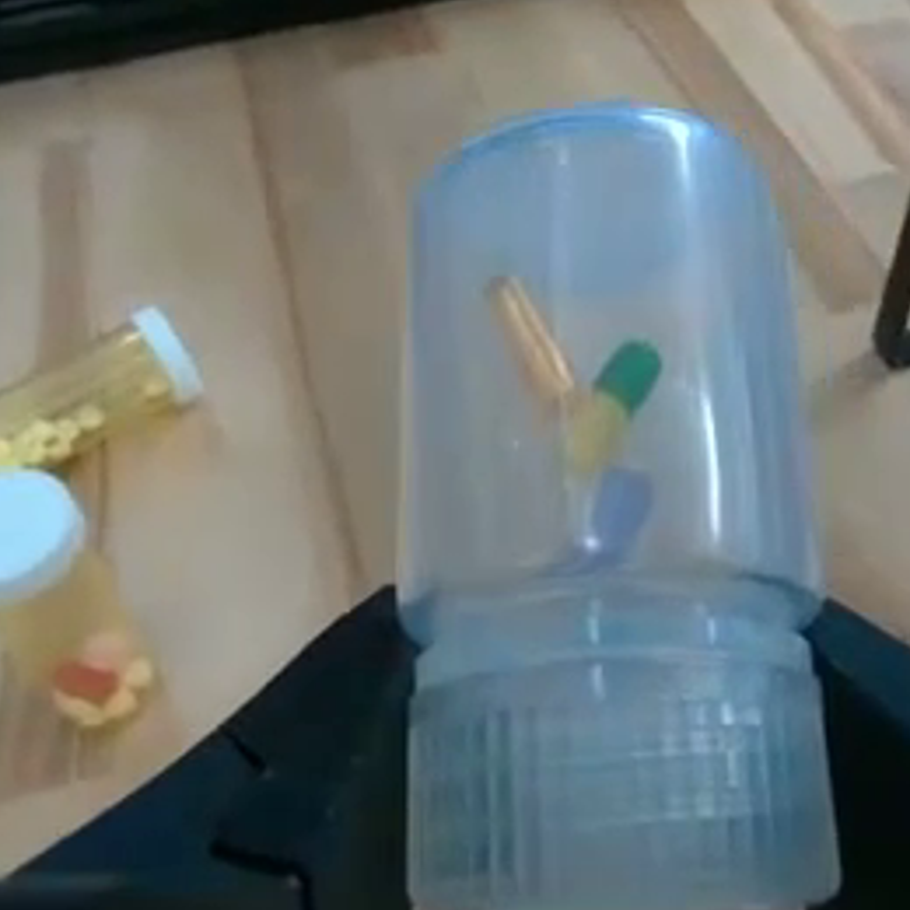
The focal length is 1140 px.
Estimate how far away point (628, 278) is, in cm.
9.8
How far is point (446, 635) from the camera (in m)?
0.091
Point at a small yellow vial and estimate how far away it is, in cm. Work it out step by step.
Pixel: (8, 551)
Edges: (0, 639), (100, 557)
Size in the image = √((100 - 0)² + (639 - 557)²) = 129 px
Real size ≈ 2.3 cm
Distance from the camera = focal length × real size / size in the image = 1140 × 2.3 / 129 = 20.3 cm
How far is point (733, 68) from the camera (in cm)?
39.9
